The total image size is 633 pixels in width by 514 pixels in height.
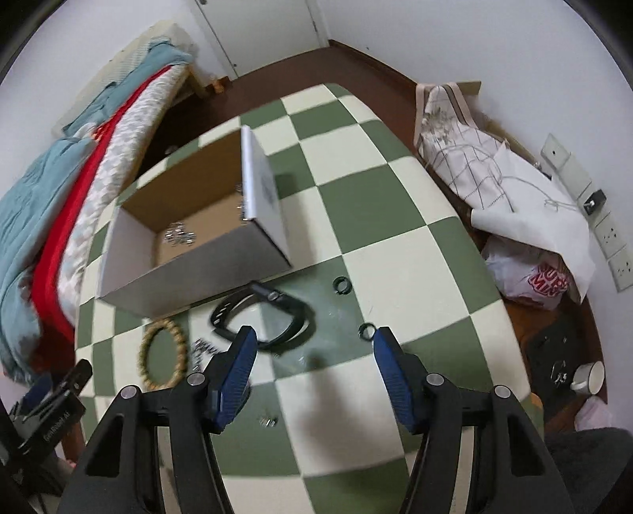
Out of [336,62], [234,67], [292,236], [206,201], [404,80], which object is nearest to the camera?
[292,236]

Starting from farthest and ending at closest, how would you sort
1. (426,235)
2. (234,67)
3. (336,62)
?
(234,67), (336,62), (426,235)

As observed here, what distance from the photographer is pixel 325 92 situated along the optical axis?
0.311m

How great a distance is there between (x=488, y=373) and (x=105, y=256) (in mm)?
353

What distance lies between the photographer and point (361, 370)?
158 millimetres

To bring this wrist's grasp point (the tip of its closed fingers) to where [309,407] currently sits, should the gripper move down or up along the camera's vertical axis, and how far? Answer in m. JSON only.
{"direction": "down", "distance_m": 0.063}

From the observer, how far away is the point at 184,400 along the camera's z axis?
6.0 cm

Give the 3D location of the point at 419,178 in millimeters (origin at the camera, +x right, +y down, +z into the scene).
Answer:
(100, -87, 206)

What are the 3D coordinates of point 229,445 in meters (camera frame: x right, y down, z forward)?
(-0.071, 0.146, 0.153)

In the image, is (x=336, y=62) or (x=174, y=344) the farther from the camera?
(x=336, y=62)

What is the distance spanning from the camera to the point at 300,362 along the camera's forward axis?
0.557ft

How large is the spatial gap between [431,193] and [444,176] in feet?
1.437

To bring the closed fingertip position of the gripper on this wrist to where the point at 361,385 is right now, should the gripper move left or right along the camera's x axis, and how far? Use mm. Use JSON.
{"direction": "right", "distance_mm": 31}

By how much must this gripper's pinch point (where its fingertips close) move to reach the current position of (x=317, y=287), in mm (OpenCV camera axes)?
(0, -22, 61)

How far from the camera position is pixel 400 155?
0.223 metres

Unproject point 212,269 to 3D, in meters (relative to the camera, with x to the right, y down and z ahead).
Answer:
(-0.076, 0.001, 0.170)

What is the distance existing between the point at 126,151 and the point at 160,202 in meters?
0.628

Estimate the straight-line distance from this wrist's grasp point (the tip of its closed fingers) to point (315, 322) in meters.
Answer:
0.050

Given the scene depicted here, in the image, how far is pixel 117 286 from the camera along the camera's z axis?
18.7 cm

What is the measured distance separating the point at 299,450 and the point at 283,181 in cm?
24.9

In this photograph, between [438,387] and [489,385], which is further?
[489,385]

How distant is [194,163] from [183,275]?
12.0cm

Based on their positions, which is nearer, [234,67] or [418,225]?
[418,225]

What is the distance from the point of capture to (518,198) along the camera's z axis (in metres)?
0.399

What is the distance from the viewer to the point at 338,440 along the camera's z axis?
14.0 cm

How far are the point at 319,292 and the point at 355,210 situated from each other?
3.16 inches

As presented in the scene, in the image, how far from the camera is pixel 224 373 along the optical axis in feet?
0.246
